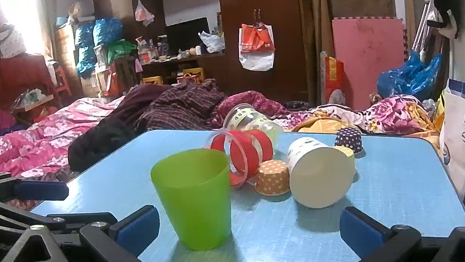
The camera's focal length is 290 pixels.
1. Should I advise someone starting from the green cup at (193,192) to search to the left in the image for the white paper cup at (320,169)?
no
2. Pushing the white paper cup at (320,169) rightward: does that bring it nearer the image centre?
no
